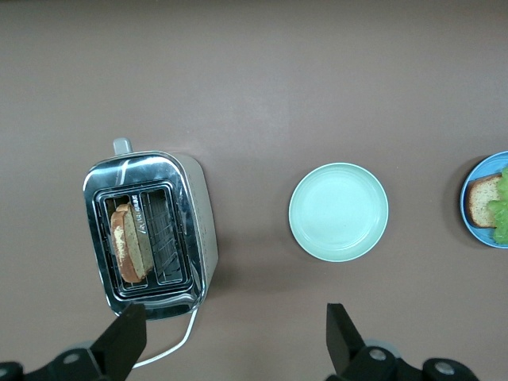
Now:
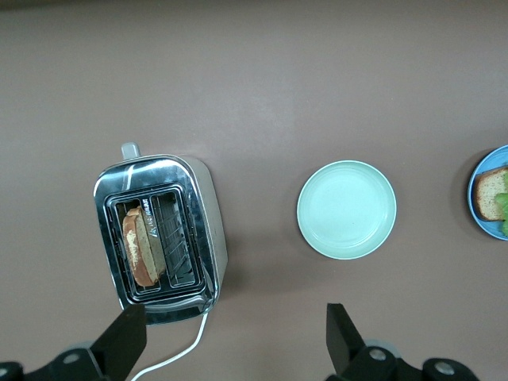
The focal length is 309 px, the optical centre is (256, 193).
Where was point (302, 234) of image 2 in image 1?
[293, 235]
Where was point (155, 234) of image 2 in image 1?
[144, 231]
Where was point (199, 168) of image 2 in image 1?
[191, 166]
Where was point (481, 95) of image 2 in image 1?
[476, 102]
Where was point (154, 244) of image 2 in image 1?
[142, 241]
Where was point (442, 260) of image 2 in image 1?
[433, 265]
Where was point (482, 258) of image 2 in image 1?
[472, 264]
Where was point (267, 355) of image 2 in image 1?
[255, 355]
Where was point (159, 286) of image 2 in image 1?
[146, 283]
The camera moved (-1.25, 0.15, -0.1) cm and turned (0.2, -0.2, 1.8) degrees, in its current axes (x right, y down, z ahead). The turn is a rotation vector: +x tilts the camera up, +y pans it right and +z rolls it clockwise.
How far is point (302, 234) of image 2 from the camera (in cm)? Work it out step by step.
In image 1: (293, 235)
Lens distortion: small
Corrected for the turn = (293, 235) rotated by (-0.2, 0.2, -1.8) degrees = (295, 235)
Parallax in x = 295 - 302 = -7 px, too small to triangulate
Depth ~ 63.2 cm
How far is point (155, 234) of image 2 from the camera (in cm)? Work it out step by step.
In image 1: (144, 231)
Lens distortion: small
Corrected for the turn = (144, 231) rotated by (-0.2, 0.2, -1.8) degrees = (146, 236)
Parallax in x = 146 - 155 = -9 px, too small to triangulate
Depth ~ 44.4 cm
